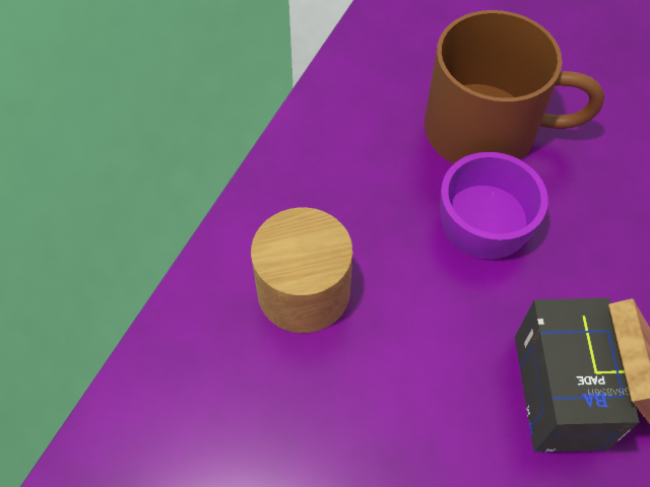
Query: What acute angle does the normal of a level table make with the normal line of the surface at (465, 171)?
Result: 85°
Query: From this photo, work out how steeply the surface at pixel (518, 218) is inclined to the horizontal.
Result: 0°
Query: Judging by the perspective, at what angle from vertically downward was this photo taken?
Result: 31°
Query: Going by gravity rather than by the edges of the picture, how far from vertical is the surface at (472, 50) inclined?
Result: 0°
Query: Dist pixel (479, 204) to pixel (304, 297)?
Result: 6.3 in
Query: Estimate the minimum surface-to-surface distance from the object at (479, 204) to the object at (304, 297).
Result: 2.8 in
